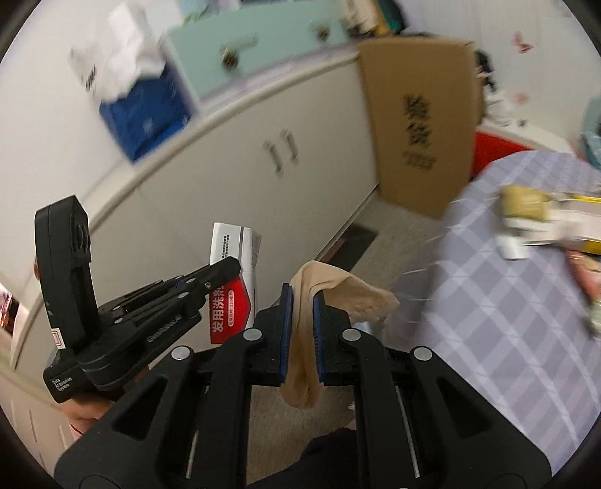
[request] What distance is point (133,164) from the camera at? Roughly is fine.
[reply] About 0.51 m from the camera.
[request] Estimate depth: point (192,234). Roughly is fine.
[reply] About 0.55 m from the camera.
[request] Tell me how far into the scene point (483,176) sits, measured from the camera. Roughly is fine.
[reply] Looks like 0.20 m.
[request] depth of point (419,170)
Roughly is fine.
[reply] That's 0.91 m.
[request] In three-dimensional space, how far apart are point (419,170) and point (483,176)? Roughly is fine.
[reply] Looks like 0.80 m.
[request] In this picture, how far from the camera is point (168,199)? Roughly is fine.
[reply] Maybe 0.47 m.
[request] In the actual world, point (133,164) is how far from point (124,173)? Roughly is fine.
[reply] About 0.05 m, straight-line.
